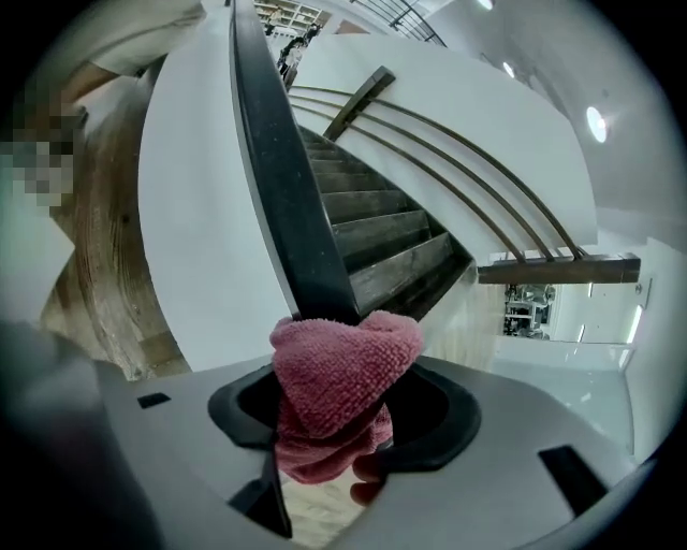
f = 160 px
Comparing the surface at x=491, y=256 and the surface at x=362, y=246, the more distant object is the surface at x=491, y=256.
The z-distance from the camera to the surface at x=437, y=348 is 730 mm.
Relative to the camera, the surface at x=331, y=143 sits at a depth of 1731 mm.
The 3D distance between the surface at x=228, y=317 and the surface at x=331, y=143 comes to 2275 mm.
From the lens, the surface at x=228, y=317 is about 208 mm away.
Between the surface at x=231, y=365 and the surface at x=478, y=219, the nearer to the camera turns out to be the surface at x=231, y=365.
